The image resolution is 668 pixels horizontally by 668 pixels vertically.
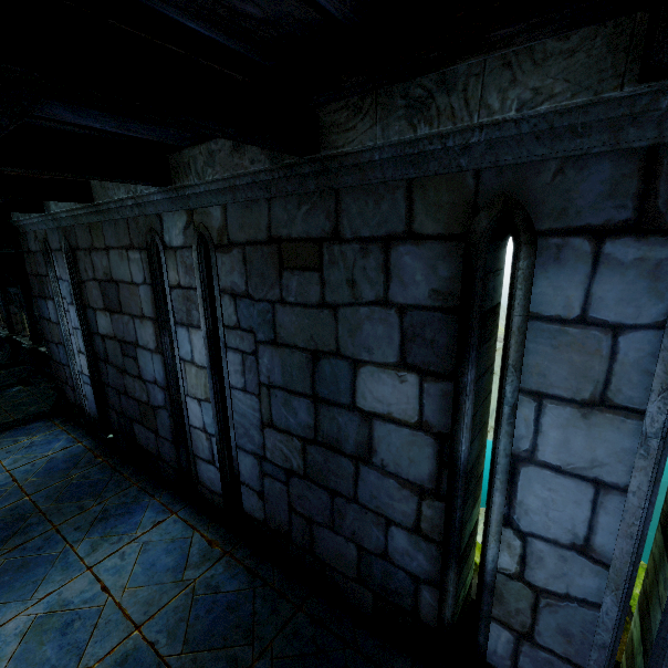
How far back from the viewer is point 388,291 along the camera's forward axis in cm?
254

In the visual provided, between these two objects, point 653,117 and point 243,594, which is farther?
point 243,594

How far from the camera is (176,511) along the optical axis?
189 inches

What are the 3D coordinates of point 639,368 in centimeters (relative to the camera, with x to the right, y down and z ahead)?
(155, 18, 182)

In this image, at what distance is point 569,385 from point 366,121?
1.97 metres

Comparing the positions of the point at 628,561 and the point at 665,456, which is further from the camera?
the point at 628,561

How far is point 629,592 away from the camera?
6.83 feet

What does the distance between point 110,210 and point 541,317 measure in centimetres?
506

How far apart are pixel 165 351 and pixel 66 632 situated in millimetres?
2952

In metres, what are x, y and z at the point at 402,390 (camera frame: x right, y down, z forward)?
(0.51, 0.43, 2.66)

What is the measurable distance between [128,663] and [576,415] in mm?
4127

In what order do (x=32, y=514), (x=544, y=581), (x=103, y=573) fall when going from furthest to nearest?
1. (x=32, y=514)
2. (x=103, y=573)
3. (x=544, y=581)

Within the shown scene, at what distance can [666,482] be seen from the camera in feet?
95.6

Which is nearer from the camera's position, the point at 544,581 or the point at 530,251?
the point at 530,251

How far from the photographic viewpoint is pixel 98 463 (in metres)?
5.91

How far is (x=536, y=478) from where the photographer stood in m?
2.22

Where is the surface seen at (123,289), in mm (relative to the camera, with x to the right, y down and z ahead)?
(-2969, -626, 4942)

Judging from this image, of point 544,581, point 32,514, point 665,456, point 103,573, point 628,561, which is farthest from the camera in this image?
point 32,514

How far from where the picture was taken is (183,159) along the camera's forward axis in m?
3.33

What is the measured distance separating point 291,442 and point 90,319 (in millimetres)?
4560

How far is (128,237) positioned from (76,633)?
4.29 m

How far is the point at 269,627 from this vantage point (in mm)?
3303

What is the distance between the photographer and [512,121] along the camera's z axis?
71.8 inches
